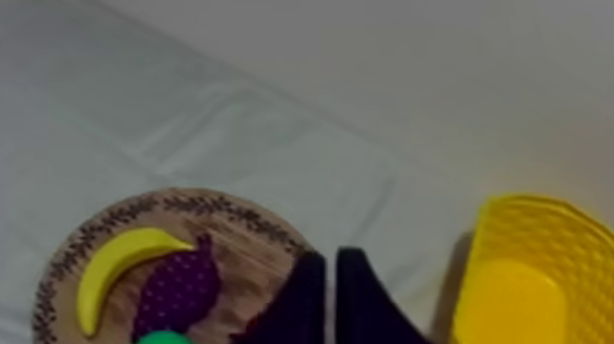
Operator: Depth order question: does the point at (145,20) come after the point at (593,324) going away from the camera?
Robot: Yes
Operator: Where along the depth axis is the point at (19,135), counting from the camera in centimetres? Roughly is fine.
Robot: ~64 cm
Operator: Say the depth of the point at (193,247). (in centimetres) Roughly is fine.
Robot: ~57 cm
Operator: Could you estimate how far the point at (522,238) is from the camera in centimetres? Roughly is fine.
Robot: ~58 cm
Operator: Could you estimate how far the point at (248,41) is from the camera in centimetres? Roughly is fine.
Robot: ~72 cm
